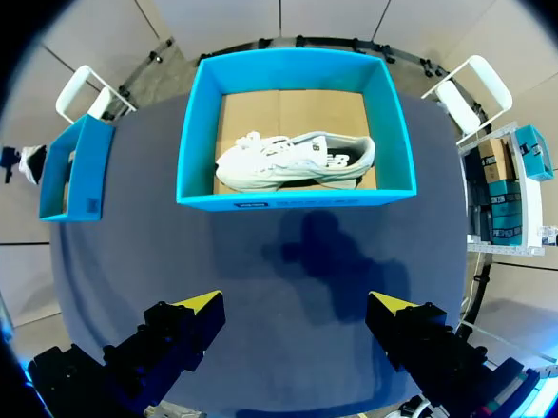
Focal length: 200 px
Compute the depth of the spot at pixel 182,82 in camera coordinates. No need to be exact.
In camera coordinates, the spot at pixel 182,82 has a depth of 134 cm.
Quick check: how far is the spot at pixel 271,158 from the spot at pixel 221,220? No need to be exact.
The Euclidean distance from the spot at pixel 271,158 to the spot at pixel 221,220 measures 18 cm.
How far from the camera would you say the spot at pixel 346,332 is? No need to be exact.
The estimated depth of the spot at pixel 346,332 from the camera is 37 cm.
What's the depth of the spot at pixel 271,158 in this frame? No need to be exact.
The spot at pixel 271,158 has a depth from the camera of 32 cm.
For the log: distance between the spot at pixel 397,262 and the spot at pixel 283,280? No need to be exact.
A straight line from the spot at pixel 397,262 to the spot at pixel 283,280 would be 26 cm long.
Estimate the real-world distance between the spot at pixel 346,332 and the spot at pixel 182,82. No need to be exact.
The Euclidean distance from the spot at pixel 346,332 to the spot at pixel 182,82 measures 197 cm.
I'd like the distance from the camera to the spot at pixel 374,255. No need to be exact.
Along the camera's viewing axis, the spot at pixel 374,255 is 39 cm out.
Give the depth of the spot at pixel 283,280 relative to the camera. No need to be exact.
The spot at pixel 283,280 lies at roughly 39 cm from the camera.
